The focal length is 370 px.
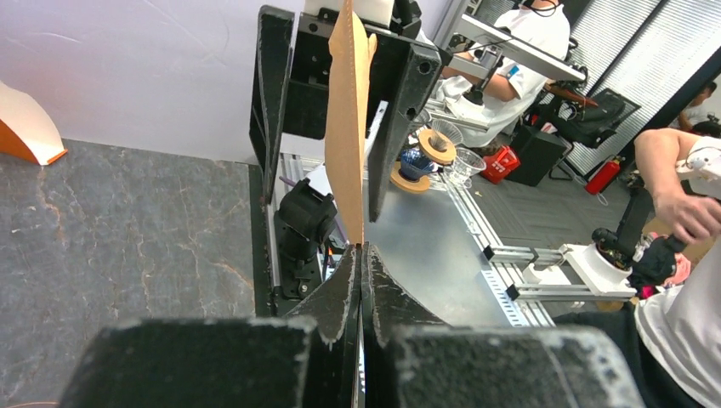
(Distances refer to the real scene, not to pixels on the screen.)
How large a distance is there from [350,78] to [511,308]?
2.488 feet

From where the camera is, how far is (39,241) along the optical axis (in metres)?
0.511

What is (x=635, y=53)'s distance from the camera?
3598 mm

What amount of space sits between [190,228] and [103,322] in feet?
0.654

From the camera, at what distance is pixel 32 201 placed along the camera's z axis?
1.814 ft

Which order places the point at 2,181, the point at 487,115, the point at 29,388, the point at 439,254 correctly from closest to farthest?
the point at 29,388 → the point at 2,181 → the point at 439,254 → the point at 487,115

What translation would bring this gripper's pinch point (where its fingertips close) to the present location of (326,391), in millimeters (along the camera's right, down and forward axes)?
(-3, 5, -103)

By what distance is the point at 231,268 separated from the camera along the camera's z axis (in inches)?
23.50

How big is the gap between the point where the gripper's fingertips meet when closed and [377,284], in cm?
5.1

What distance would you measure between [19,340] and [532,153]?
10.961 ft

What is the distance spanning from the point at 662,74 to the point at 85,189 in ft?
14.611

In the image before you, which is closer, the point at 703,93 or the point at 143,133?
the point at 143,133

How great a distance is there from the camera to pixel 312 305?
0.085 metres

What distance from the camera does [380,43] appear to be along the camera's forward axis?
0.242 m

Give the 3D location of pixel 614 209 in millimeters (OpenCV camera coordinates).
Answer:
(2544, 49, 3738)

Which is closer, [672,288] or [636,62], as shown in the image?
[672,288]

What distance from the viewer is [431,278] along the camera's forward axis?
2.468 feet

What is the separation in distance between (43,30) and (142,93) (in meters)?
0.160

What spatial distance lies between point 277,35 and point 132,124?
2.168 feet

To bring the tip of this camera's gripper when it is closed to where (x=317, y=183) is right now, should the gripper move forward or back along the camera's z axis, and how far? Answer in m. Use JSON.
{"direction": "forward", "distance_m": 0.429}

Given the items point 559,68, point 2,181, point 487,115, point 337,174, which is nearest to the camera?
point 337,174

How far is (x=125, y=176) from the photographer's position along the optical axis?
25.80 inches

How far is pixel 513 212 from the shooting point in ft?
9.370

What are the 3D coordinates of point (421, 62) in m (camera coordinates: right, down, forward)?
(0.036, -0.095, 0.243)

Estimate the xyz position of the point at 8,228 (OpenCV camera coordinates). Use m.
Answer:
(-0.501, 0.033, 0.509)

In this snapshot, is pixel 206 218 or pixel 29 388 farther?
pixel 206 218

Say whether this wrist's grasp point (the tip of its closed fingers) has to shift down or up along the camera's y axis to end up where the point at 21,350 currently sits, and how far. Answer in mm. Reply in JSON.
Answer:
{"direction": "down", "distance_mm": 147}
